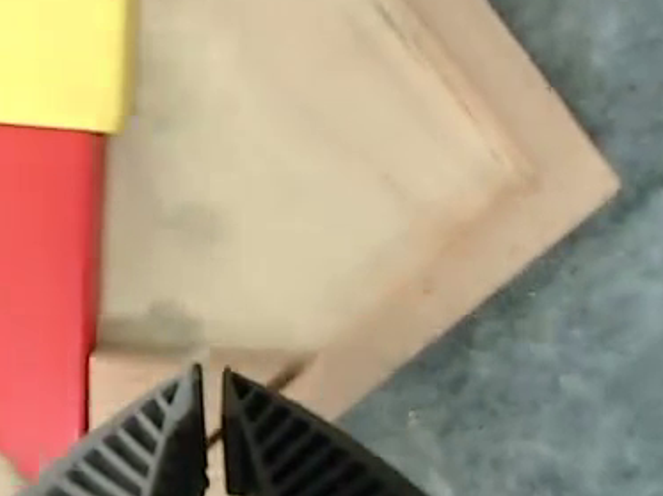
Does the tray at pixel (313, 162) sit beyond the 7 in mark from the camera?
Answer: No.
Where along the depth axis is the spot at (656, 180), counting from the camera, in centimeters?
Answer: About 14.6 cm.
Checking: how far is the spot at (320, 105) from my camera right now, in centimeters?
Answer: About 14.0 cm.
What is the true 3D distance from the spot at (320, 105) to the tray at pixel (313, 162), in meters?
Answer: About 0.010 m.
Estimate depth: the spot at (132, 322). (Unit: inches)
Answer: About 5.6 in.
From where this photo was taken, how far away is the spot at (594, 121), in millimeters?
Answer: About 145 mm.
